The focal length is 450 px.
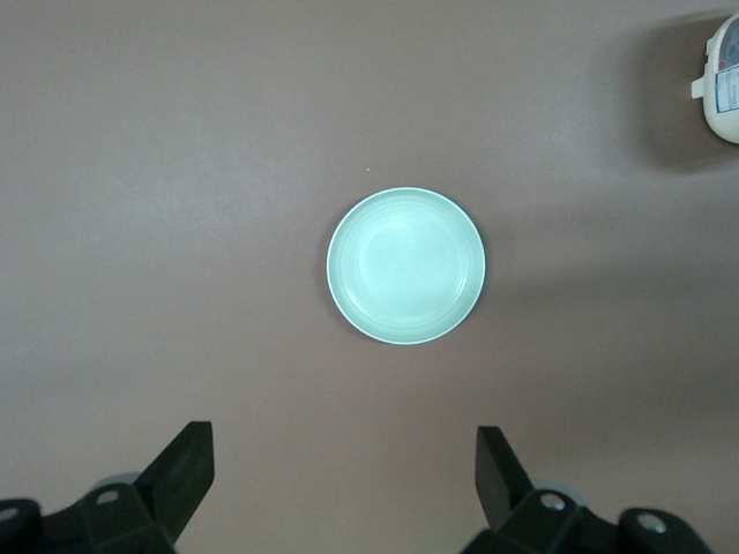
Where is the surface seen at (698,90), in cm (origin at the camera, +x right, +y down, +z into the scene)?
(36.6, -21.7, 50.2)

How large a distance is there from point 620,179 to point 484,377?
287mm

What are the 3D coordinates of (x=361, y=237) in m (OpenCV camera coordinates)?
(-0.013, -0.055, 0.540)

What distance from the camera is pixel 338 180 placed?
53.6 centimetres

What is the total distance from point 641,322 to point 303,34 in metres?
0.530

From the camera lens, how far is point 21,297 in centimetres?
56.8

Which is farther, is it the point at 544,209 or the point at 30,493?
the point at 30,493

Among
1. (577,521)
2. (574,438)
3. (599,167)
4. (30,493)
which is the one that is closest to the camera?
(577,521)

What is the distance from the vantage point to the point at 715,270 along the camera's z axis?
534mm

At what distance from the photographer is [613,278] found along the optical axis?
0.538m

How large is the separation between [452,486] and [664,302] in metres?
0.352

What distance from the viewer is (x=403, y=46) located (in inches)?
20.10

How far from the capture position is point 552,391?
0.564 meters

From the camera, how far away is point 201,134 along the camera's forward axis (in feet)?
1.741

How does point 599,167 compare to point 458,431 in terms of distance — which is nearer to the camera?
point 599,167

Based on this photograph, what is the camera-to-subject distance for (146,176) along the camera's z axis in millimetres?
540

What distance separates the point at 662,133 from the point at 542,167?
14.2cm

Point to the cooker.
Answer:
[724, 68]
